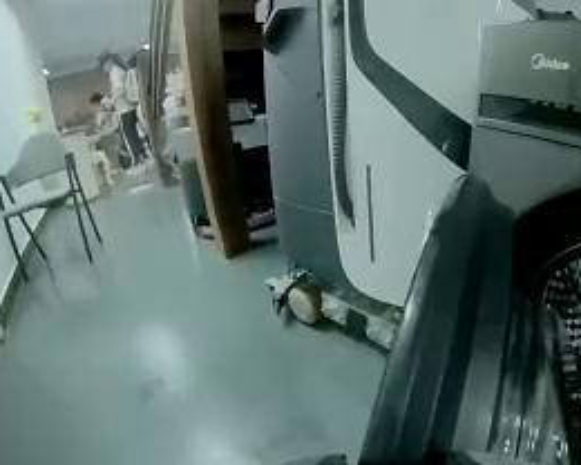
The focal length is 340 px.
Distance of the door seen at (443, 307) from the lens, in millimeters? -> Maybe 98 millimeters.
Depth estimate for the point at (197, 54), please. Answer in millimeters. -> I'd say 1366 millimeters.
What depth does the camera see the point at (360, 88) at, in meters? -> 0.684 meters from the camera.
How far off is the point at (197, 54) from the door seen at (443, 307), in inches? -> Just about 60.4 inches.
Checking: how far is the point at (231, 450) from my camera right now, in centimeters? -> Estimated at 75.9 centimeters.
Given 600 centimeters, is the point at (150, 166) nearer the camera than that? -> Yes
